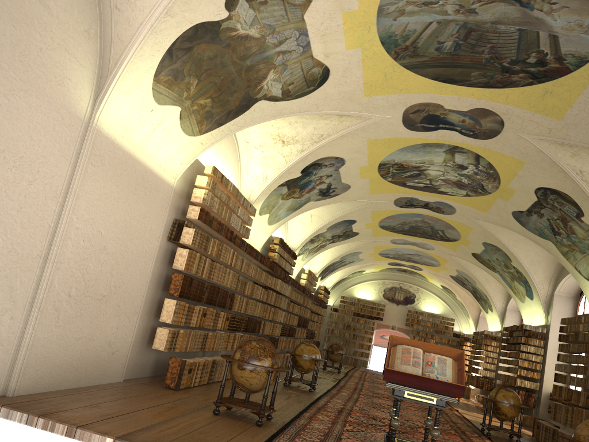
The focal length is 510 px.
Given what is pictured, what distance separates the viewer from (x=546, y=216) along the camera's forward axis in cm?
1557

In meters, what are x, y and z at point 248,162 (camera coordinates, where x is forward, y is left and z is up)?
(14.81, 1.33, 1.99)

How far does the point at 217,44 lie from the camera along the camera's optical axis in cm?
859

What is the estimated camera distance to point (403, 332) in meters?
38.2

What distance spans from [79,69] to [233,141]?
22.4 feet

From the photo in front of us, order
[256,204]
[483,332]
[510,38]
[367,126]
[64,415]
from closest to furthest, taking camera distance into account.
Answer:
1. [64,415]
2. [510,38]
3. [367,126]
4. [256,204]
5. [483,332]

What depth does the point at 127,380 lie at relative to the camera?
33.8 feet

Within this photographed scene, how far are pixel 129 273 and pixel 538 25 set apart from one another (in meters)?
8.37

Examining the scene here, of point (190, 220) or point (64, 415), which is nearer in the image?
point (64, 415)

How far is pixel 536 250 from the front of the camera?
19824 mm

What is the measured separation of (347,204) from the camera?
20.8 m

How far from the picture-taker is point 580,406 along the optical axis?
15941mm

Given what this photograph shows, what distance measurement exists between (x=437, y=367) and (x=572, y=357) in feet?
29.1

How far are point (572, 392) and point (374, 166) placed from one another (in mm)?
8666

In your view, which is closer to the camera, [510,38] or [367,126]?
[510,38]

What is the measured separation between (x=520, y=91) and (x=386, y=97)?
2.86m

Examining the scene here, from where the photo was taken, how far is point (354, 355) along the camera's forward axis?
3833 centimetres

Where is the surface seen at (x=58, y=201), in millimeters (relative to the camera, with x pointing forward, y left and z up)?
(7370, 3412, 426)

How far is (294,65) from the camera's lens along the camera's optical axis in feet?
32.9

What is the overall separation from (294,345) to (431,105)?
1678 centimetres

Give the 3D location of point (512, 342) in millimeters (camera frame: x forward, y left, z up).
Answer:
(21767, -9292, -4757)

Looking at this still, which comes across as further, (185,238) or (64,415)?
(185,238)

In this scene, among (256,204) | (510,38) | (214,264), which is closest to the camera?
(510,38)
